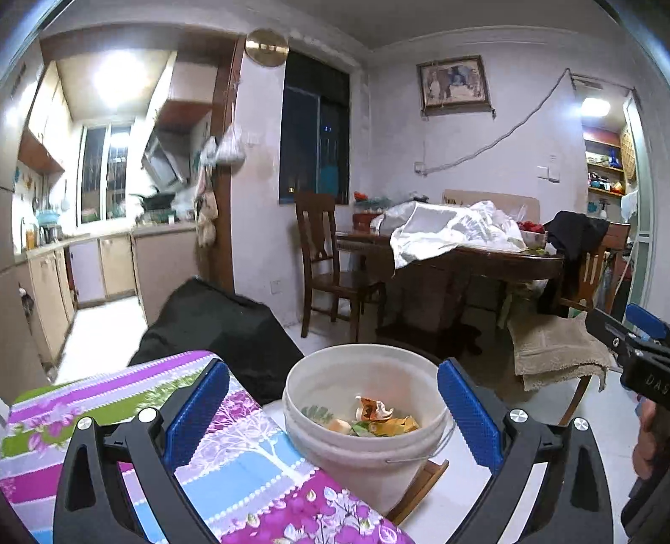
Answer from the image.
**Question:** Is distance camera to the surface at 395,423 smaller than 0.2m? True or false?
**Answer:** false

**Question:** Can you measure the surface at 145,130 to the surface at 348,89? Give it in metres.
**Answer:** ~2.61m

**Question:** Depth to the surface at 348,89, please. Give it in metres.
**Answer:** It's roughly 2.03m from the lens.

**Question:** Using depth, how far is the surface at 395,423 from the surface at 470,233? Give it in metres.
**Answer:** Close to 0.63m.

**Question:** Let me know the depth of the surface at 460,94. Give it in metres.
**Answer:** The camera is 1.44m from the surface at 460,94.

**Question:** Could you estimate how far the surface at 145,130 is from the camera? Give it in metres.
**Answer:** Roughly 2.33m from the viewpoint.

